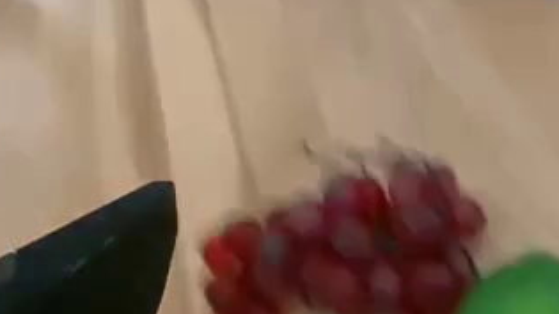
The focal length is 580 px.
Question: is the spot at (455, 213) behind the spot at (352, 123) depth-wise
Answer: No.

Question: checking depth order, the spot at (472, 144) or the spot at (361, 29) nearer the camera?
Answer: The spot at (472, 144).

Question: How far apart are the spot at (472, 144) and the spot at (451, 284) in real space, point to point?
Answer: 7.8 centimeters.

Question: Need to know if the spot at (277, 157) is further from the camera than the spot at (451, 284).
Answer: Yes.

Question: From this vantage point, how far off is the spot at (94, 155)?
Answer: 37.2 centimeters.

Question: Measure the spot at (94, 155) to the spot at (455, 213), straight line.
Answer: 23.4 centimeters.

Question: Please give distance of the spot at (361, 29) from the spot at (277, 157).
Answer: 9.2 centimeters.

